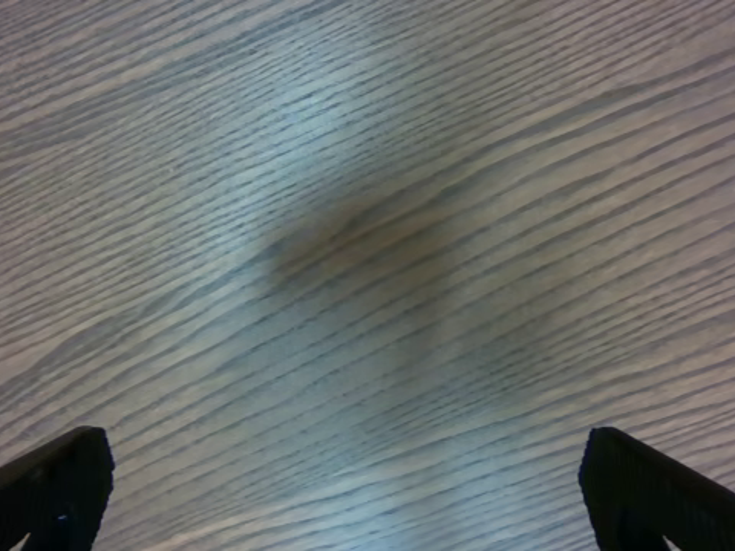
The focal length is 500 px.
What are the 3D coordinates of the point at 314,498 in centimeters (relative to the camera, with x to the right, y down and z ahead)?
(-2.7, 11.4, 25.3)

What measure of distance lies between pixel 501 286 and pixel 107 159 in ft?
0.61

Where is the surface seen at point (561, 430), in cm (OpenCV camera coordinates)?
(9.5, 7.6, 25.0)

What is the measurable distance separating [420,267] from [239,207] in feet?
0.28

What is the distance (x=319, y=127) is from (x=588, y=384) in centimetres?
17.6

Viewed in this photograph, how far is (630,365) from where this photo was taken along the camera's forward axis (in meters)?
0.24

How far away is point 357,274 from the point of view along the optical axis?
0.752 feet

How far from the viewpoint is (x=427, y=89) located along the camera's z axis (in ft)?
0.70

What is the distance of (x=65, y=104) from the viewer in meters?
0.21

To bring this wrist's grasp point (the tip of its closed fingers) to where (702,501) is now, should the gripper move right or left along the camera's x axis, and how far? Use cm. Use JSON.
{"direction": "right", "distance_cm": 5.0}

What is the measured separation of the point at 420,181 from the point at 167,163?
112 mm

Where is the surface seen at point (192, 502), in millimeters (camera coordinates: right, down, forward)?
(-91, 118, 251)

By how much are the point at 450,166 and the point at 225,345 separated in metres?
0.13

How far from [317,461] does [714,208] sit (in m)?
0.22

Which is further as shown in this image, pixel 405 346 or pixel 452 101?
pixel 405 346

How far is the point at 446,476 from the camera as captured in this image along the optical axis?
0.25 meters

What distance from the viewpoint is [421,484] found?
0.25 metres

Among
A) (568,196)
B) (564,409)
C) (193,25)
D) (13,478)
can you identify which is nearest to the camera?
(13,478)

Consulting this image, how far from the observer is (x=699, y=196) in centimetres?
22.8

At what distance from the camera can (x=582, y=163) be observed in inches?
8.75

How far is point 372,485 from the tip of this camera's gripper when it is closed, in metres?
0.17

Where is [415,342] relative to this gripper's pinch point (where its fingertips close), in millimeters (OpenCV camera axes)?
(28, -3, 142)

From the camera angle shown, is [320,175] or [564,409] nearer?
[320,175]

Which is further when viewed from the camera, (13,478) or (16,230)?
(16,230)

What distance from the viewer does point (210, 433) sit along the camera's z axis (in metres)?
0.24

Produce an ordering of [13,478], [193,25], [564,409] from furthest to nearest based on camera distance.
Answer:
[564,409]
[193,25]
[13,478]

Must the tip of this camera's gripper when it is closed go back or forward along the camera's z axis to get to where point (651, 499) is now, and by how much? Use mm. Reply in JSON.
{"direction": "back", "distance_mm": 18}
